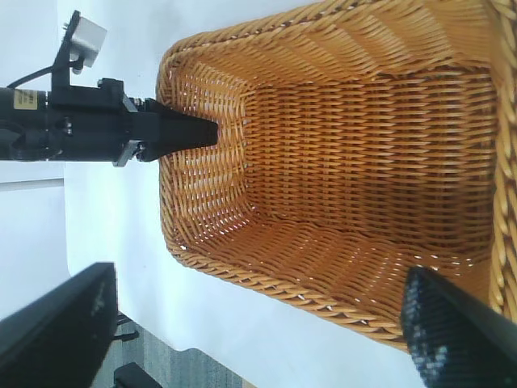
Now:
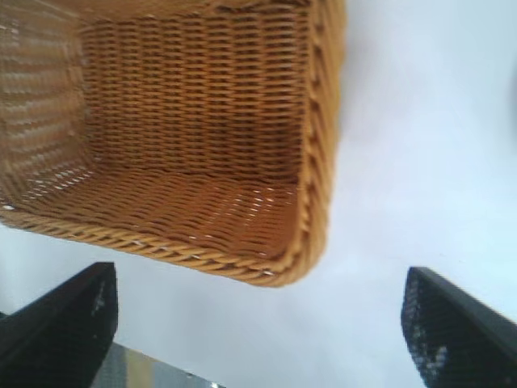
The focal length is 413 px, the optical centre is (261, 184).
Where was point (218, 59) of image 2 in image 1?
[377, 122]
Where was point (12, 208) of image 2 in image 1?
[186, 248]
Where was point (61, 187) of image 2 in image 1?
[224, 232]
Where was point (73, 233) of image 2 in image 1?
[241, 279]
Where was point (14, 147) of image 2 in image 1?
[189, 197]
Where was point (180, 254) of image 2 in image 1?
[347, 316]
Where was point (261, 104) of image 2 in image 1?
[423, 168]
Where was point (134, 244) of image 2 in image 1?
[299, 298]
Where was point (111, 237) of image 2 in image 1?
[276, 288]
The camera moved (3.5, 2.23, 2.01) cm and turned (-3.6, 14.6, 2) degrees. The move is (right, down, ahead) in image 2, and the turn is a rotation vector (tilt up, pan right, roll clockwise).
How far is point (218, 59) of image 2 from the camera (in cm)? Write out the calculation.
In image 1: (377, 122)
Lens distortion: small
With the camera's turn undone = (377, 122) rotated by (3.6, -14.6, -2) degrees = (267, 96)
Parallax in x = 267 - 218 = 49 px
Pixels from centre = 267 - 261 = 6 px
Depth = (focal length · move right - pixels from centre · move ahead) / parallax = (413 · 3.5 - 6 · 2.01) / 49 = (1445.5 - 12.06) / 49 = 1433.44 / 49 = 29.3 cm
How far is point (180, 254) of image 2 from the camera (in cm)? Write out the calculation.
In image 1: (347, 316)
Lens distortion: small
With the camera's turn undone = (347, 316) rotated by (3.6, -14.6, -2) degrees = (244, 284)
Parallax in x = 244 - 180 = 64 px
Pixels from centre = 244 - 261 = -17 px
Depth = (focal length · move right - pixels from centre · move ahead) / parallax = (413 · 3.5 - (-17) · 2.01) / 64 = (1445.5 - (-34.17)) / 64 = 1479.67 / 64 = 23.1 cm
